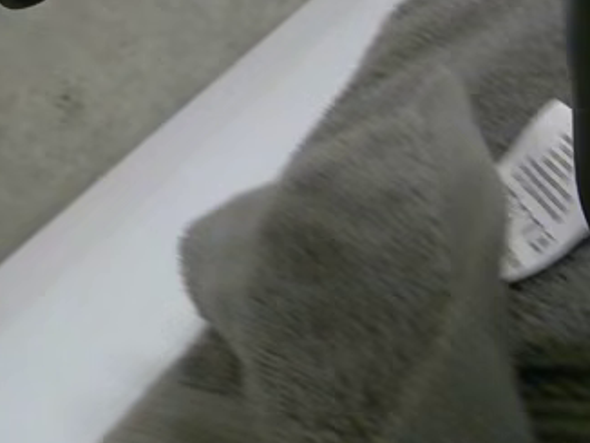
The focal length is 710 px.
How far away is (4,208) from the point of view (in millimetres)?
593

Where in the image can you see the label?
[538, 192]

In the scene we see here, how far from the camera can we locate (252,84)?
616 mm

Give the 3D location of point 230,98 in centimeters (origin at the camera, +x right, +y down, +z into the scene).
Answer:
(-5.7, -10.9, 62.1)

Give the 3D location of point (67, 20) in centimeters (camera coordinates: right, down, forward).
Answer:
(-21.1, -18.6, 62.9)

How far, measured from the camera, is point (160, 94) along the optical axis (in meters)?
0.691

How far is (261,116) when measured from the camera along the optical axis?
51.3 cm

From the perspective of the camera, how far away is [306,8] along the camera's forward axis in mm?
769

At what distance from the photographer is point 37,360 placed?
0.368 m

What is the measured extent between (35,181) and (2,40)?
12.8cm

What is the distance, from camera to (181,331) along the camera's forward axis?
30.6 cm

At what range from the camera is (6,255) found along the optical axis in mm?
592
